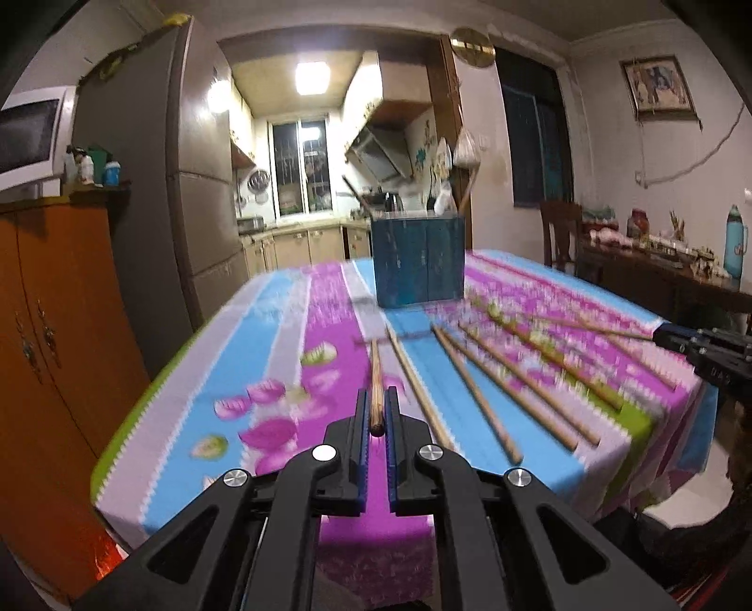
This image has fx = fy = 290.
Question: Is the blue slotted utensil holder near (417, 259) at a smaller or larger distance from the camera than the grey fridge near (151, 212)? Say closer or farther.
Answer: closer

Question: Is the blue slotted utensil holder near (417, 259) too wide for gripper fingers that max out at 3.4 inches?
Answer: yes

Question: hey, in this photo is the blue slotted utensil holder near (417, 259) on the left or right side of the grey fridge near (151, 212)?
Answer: right

